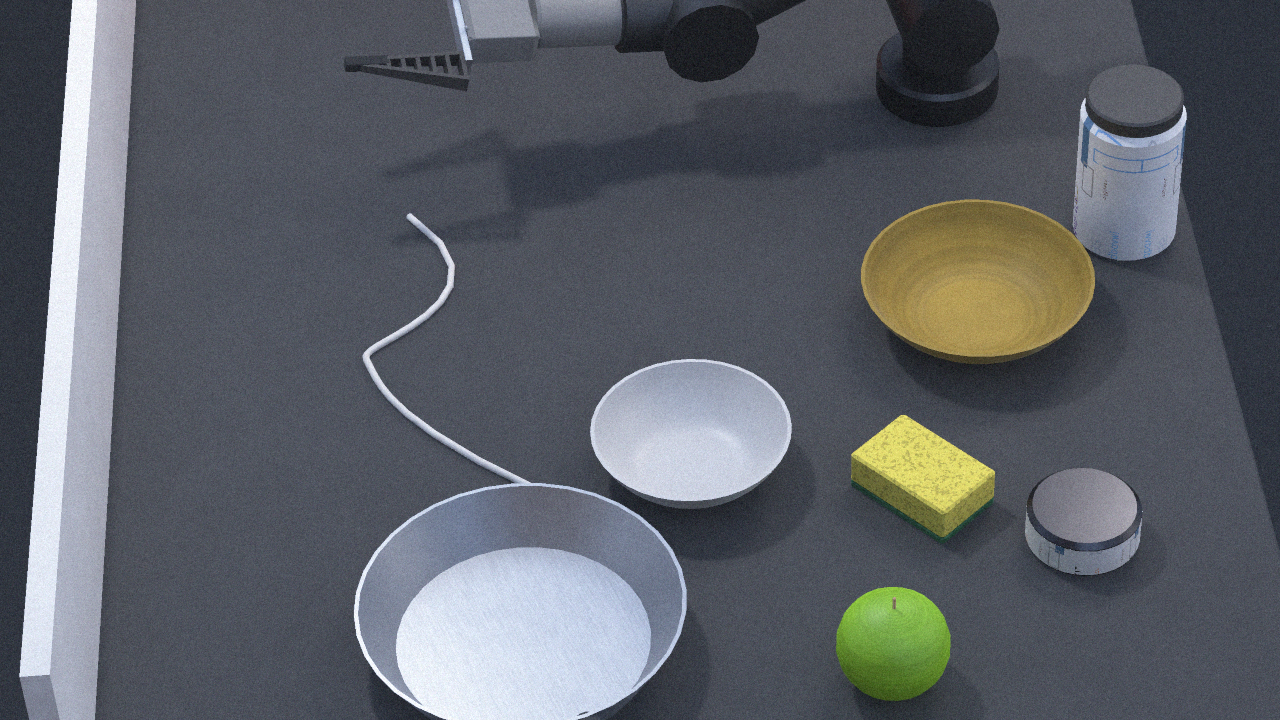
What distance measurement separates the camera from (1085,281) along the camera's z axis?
9.227ft

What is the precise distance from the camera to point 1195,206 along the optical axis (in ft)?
14.147

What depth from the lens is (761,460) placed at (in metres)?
2.713

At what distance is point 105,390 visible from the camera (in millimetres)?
2759

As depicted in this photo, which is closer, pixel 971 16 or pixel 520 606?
pixel 520 606

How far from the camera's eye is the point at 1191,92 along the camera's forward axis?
4.467 metres

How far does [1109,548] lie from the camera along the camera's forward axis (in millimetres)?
2614

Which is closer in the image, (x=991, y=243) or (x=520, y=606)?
(x=520, y=606)

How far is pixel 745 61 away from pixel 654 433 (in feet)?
1.189

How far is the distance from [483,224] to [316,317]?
0.555ft

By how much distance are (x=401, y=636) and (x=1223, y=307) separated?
1810 millimetres

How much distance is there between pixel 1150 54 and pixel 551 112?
1.658m

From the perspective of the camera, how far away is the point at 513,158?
9.842ft

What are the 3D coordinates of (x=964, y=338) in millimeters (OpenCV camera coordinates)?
(256, -17, 2818)

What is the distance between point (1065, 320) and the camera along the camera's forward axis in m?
2.802

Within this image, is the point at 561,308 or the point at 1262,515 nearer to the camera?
the point at 1262,515

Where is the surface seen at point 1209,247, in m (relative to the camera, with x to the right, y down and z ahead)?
(0.678, -0.134, 4.258)
